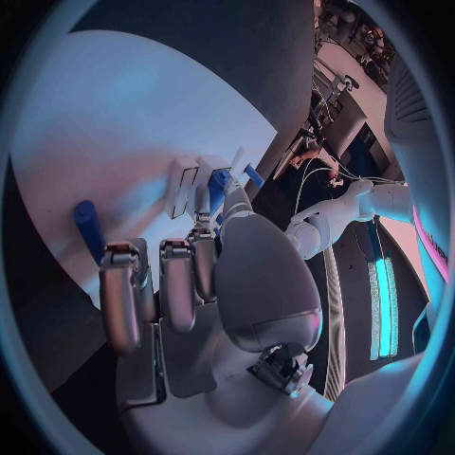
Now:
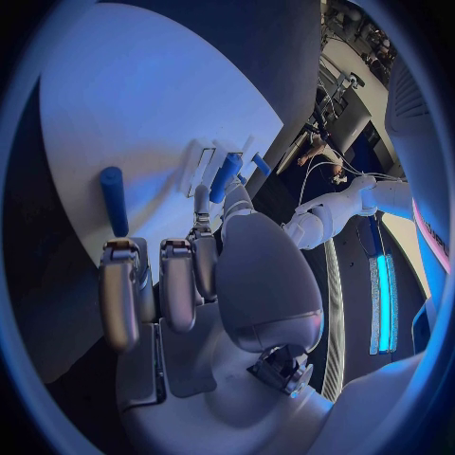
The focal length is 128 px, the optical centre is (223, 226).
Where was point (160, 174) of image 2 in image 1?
[140, 199]
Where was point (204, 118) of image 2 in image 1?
[184, 136]
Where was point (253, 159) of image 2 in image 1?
[245, 170]
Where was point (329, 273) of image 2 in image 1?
[328, 278]
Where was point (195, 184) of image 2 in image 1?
[180, 204]
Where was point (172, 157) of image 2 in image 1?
[152, 180]
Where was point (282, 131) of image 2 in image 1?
[275, 139]
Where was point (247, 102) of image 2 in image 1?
[235, 113]
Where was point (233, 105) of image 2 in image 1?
[218, 118]
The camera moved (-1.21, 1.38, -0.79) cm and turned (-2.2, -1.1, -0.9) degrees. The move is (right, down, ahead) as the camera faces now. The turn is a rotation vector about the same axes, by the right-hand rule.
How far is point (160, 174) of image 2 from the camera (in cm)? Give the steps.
In image 1: (140, 199)
Lens distortion: too large to triangulate
Depth: about 10.4 cm
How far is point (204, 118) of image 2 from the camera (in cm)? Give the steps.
In image 1: (184, 136)
Lens distortion: too large to triangulate
Depth: about 9.8 cm
